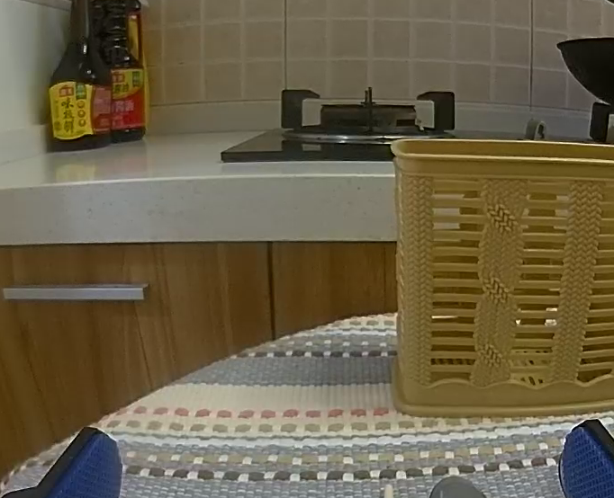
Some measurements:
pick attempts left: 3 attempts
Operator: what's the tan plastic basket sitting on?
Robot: a striped woven cloth
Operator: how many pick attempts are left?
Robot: There are 3 attempts left.
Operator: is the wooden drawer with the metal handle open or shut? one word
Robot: Shut
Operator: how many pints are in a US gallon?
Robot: There are 8 pints in a US gallon.
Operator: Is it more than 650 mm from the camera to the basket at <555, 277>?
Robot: no
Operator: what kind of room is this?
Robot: It's a kitchen with a gas stove on a light countertop.
